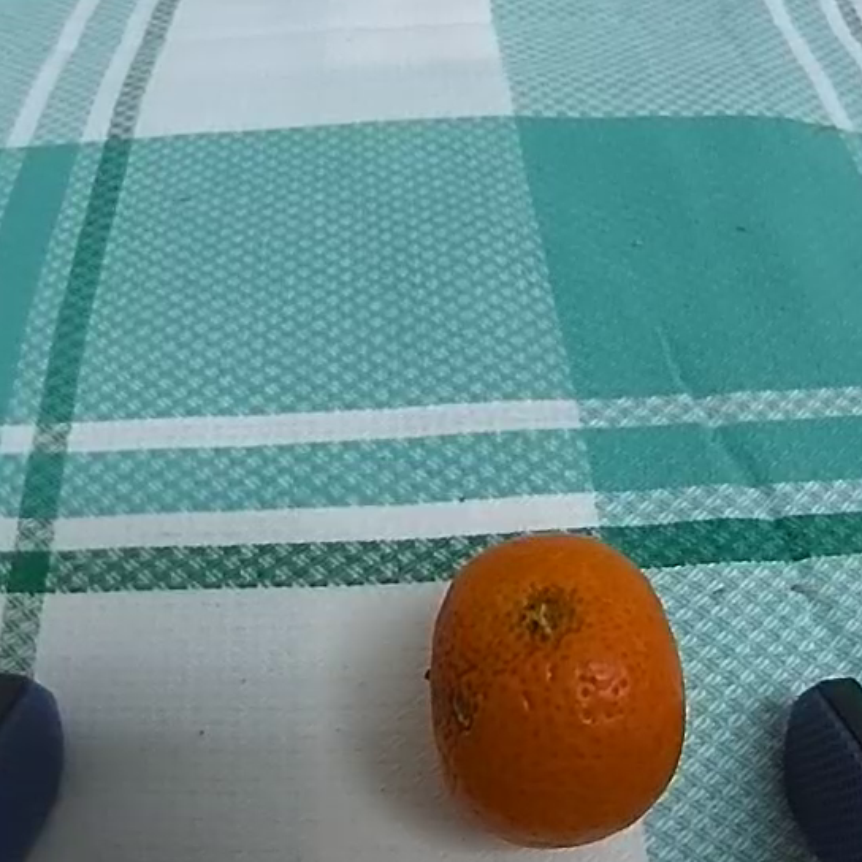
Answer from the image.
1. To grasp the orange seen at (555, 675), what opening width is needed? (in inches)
around 1.0 inches
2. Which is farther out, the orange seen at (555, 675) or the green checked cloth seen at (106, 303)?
the green checked cloth
